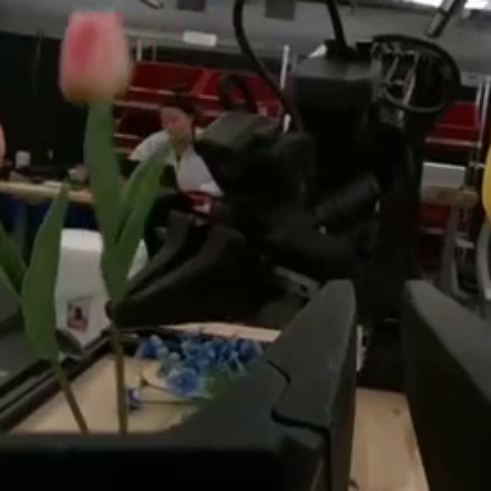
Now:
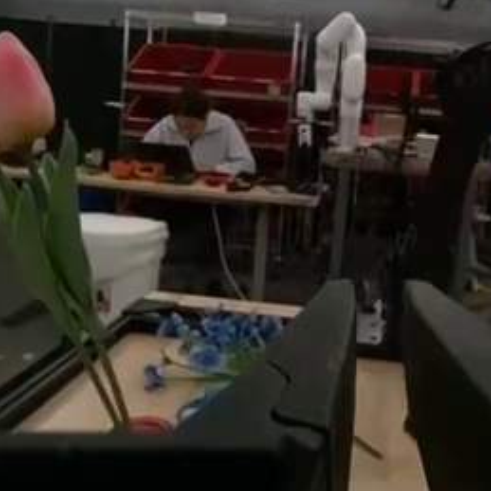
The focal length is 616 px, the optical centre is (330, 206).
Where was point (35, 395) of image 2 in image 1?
[8, 415]
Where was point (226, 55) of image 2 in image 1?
[214, 76]
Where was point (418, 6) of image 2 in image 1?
[405, 33]
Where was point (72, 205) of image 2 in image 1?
[57, 227]
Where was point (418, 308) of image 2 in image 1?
on the gripper
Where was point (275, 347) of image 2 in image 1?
on the gripper
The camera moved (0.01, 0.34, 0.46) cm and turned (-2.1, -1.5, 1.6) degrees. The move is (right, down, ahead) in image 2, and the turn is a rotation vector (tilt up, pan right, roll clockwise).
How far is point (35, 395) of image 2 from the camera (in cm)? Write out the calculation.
In image 1: (8, 415)
Lens distortion: small
With the camera's turn undone = (8, 415) rotated by (2.1, 1.5, -1.6) degrees = (37, 396)
Disparity in x = 37 - 35 = 2 px, too small to triangulate
Depth ~ 59.6 cm
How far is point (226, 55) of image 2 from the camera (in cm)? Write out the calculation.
In image 1: (214, 76)
Lens distortion: small
With the camera's turn undone = (214, 76) rotated by (2.1, 1.5, -1.6) degrees = (226, 56)
Disparity in y = 56 - 55 = 1 px, too small to triangulate
Depth ~ 355.3 cm
